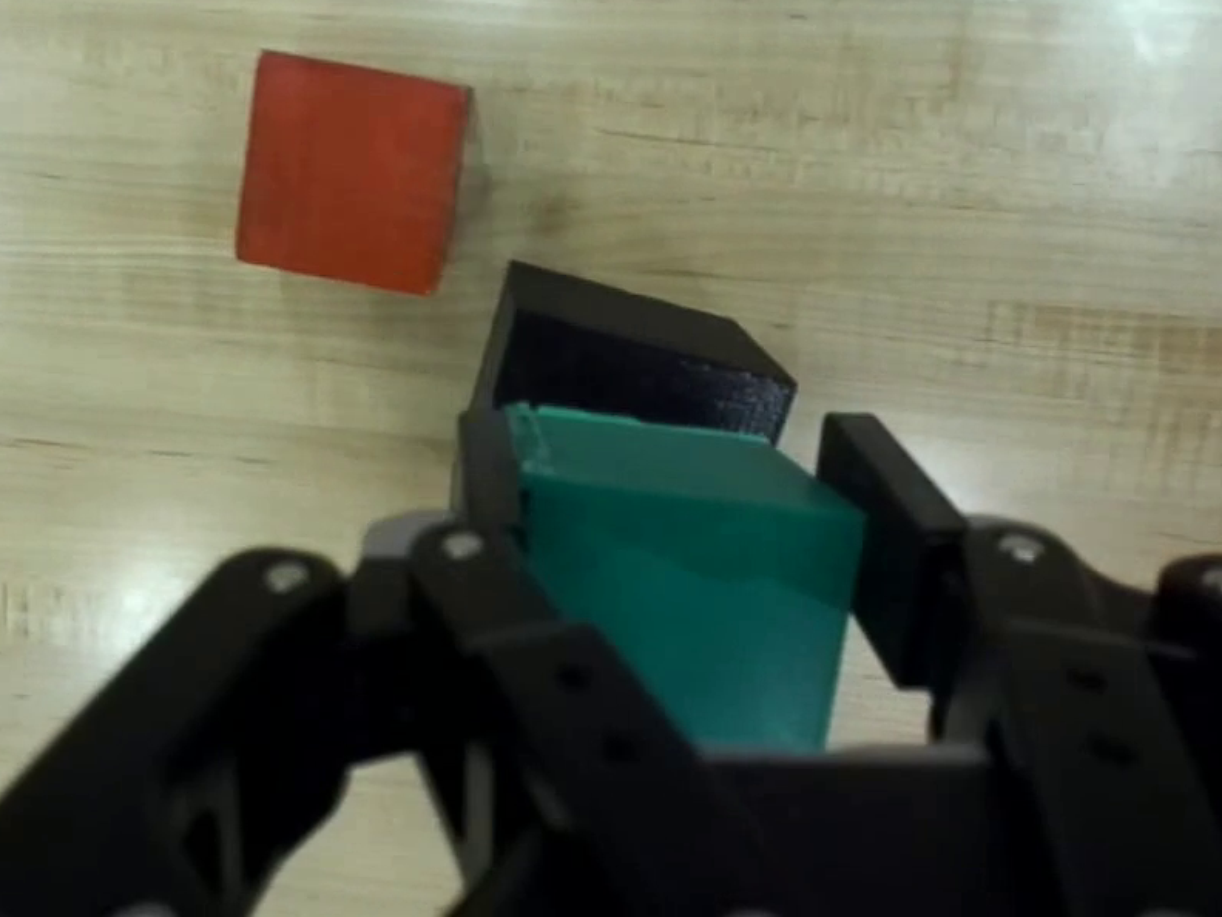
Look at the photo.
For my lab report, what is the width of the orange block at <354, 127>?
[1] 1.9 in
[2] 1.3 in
[1]

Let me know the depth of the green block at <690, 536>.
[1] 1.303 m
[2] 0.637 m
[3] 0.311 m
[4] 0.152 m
[4]

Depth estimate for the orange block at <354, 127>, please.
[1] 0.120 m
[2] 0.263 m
[2]

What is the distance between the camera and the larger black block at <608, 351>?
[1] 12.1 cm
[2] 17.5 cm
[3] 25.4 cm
[3]

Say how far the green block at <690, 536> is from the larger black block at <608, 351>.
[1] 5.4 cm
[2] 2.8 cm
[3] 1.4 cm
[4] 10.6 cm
[4]

